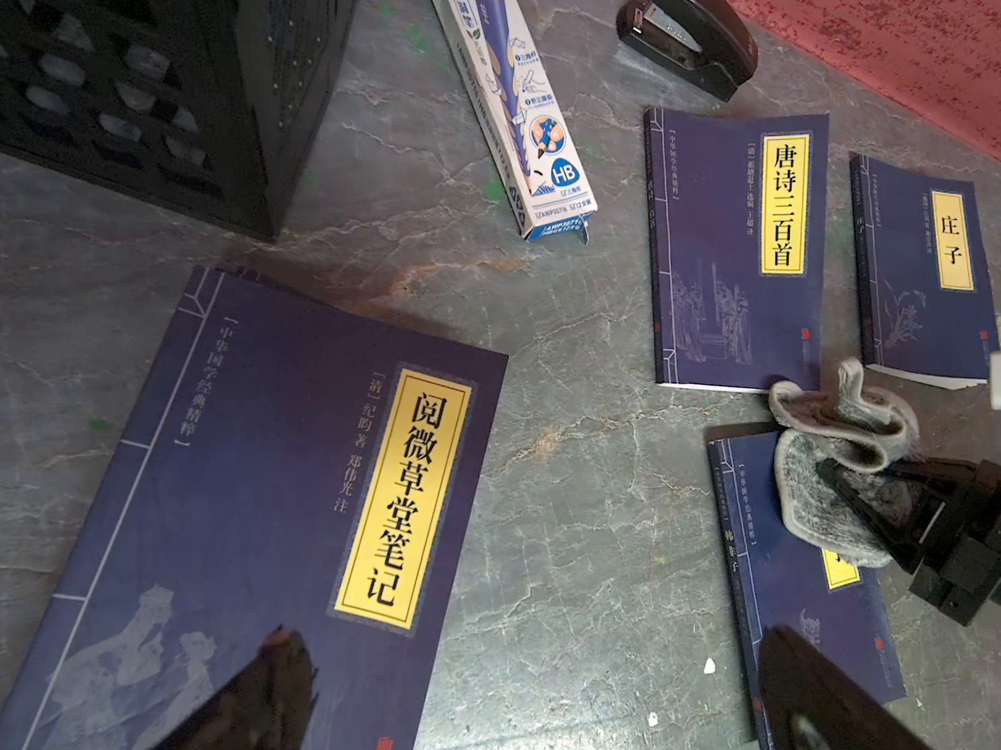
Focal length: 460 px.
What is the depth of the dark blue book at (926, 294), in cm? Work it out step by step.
True span ≈ 19.0 cm
Edges: (919, 174), (932, 384)
Span in pixels = sqrt((932 - 919)^2 + (384 - 174)^2) = 210 px
Distance from the camera = focal length * true span / span in pixels = 460 * 19.0 / 210 = 41.6 cm
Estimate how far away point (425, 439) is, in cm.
18.4
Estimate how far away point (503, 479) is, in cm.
24.9
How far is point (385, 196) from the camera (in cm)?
24.4
